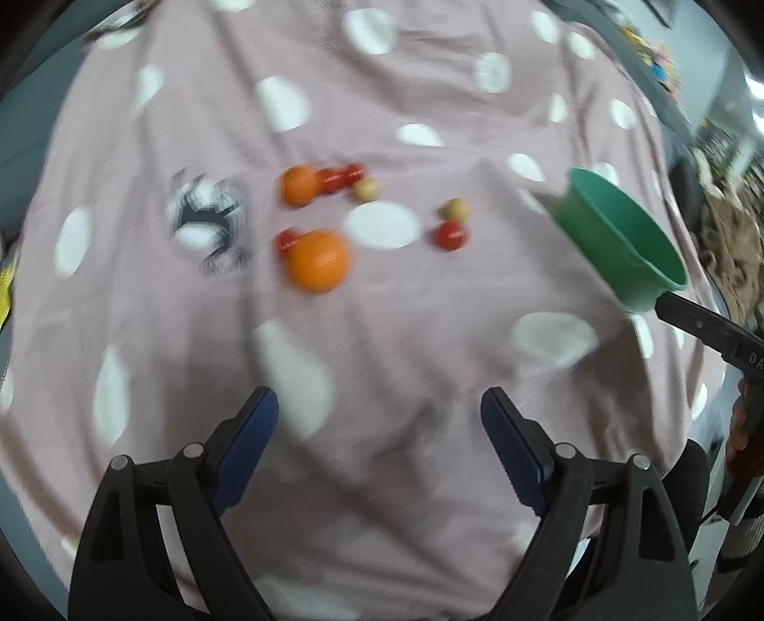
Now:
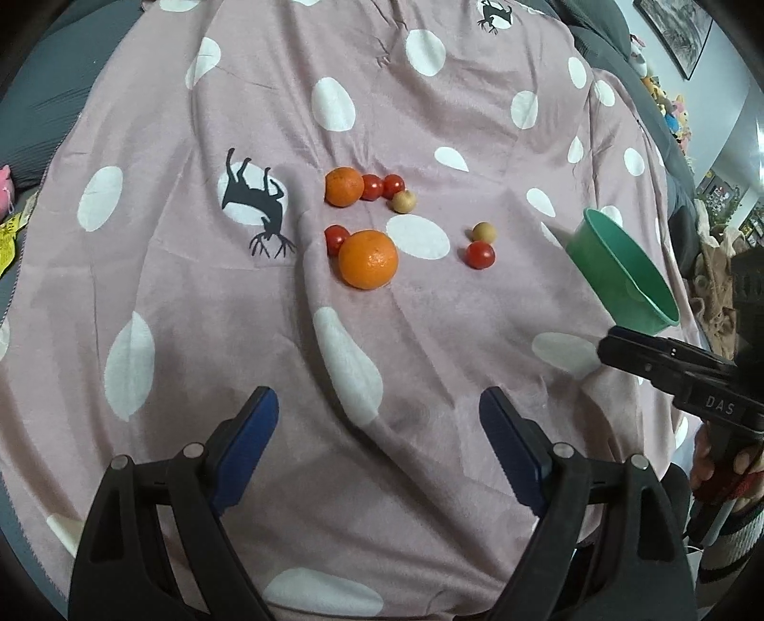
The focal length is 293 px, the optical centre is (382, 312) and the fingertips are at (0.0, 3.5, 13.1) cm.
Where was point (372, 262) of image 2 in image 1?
[320, 264]
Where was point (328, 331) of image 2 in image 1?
[268, 347]
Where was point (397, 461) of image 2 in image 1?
[341, 481]
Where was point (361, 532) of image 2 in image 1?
[322, 546]
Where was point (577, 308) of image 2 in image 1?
[566, 282]
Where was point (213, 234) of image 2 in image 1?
[169, 261]
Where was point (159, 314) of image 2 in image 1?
[129, 346]
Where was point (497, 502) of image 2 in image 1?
[466, 514]
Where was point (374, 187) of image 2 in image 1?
[329, 181]
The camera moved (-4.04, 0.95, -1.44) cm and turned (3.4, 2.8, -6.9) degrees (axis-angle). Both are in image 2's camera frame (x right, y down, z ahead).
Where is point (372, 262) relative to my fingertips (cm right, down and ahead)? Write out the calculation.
Match in image 1: (320, 264)
Lens distortion: small
Corrected for the turn = (320, 264) rotated by (-3.4, -2.8, 6.9) degrees = (311, 273)
Disparity in x = 311 - 372 = -61 px
Pixels from centre = 311 - 382 = -71 px
Depth = (focal length * move right - pixels from centre * move ahead) / disparity = (293 * (-4.04) - (-71) * (-1.44)) / (-61) = (-1183.72 - 102.24) / (-61) = -1285.96 / (-61) = 21.1 cm
Right of the camera = (x - centre x) * depth / focal length = (372 - 382) * 21.1 / 293 = -0.7 cm
Down from the camera = (y - centre y) * depth / focal length = (262 - 312) * 21.1 / 293 = -3.6 cm
Offset = (right, down, depth) - fingertips = (-0.7, -3.6, 21.1) - (0.0, 3.5, 13.1) = (-0.7, -7.1, 8.0) cm
Between the fingers? no
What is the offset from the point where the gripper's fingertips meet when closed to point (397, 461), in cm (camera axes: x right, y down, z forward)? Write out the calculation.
Match in image 1: (341, 481)
Lens distortion: too large to triangulate
Depth: about 12.8 cm
Right of the camera: about 0.8 cm
Down from the camera: about 7.2 cm
Offset = (right, down, depth) - fingertips = (0.8, 7.2, 12.8) - (0.0, 3.5, 13.1) = (0.8, 3.7, -0.3) cm
Between the fingers? no
